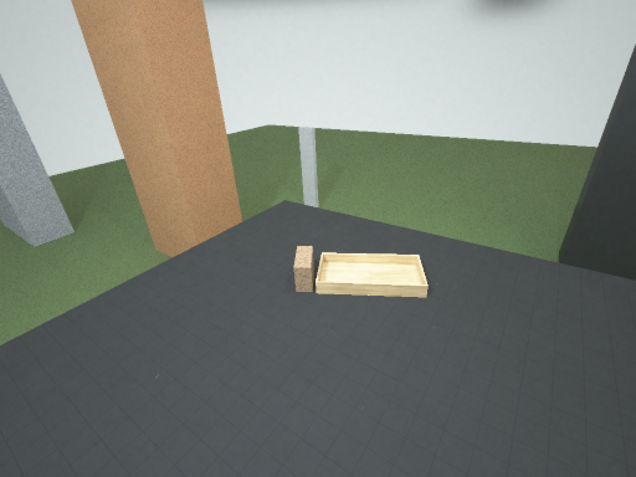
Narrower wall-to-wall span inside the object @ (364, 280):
8 centimeters
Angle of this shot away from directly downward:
62 deg
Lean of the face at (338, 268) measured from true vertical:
89 deg
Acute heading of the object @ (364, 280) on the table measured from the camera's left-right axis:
7 deg
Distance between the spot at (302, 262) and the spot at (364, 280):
11 centimeters
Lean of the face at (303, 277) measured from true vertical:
0 deg
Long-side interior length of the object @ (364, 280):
16 centimeters
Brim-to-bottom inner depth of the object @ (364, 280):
2 centimeters
